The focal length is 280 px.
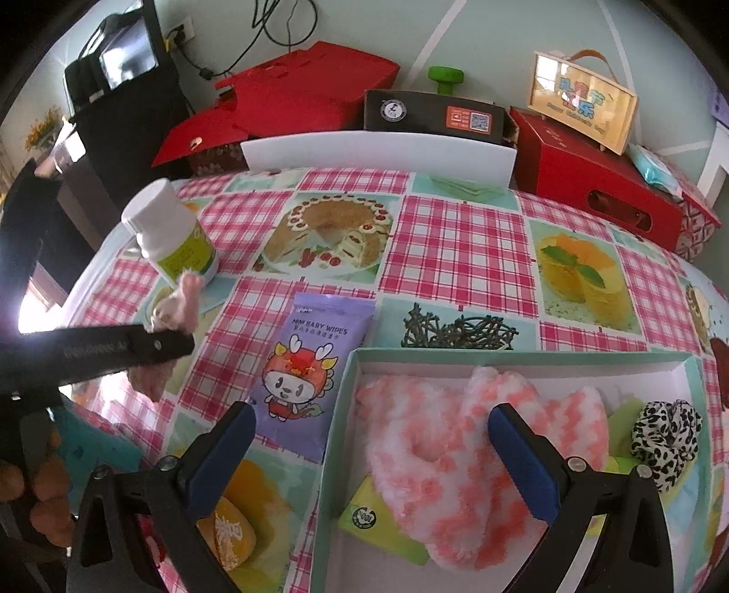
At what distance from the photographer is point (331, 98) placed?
10.64 inches

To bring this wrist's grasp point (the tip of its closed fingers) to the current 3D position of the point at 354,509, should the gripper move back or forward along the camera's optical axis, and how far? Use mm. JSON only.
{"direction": "back", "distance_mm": 25}

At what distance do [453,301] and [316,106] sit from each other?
308 millimetres

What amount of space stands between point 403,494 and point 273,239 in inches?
9.07

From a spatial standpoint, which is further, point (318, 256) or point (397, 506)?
point (318, 256)

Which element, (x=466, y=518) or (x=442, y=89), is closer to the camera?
(x=466, y=518)

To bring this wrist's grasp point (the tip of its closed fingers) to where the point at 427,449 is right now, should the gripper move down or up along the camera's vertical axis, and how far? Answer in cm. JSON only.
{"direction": "down", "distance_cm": 2.1}

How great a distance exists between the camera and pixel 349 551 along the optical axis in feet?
0.358

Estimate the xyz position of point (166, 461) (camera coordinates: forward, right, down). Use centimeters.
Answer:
(6.2, -6.3, 4.3)

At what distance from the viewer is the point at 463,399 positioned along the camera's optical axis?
131 millimetres

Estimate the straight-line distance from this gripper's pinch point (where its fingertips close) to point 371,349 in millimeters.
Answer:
25

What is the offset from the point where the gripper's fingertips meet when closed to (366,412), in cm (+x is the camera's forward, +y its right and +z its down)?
(1.6, -0.3, 1.2)

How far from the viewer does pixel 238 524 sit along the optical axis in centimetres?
10.7

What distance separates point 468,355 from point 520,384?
0.104 feet

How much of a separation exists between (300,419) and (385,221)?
0.588ft

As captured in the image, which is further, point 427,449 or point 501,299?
point 501,299

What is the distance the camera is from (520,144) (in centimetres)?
33.4

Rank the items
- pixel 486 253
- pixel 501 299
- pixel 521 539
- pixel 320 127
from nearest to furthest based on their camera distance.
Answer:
1. pixel 521 539
2. pixel 501 299
3. pixel 486 253
4. pixel 320 127

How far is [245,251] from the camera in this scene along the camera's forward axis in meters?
0.239

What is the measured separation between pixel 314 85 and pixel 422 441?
1.375 ft

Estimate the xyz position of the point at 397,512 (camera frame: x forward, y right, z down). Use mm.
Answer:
(95, 11, 77)

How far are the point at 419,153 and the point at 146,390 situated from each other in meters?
0.362

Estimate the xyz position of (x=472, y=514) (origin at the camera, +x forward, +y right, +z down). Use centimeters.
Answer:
(8.7, 4.1, 7.7)

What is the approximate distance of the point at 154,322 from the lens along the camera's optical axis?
14.2 cm

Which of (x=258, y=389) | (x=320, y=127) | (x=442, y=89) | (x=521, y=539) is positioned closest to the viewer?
(x=521, y=539)

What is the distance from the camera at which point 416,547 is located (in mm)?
91

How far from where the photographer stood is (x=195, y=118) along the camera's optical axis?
404 mm
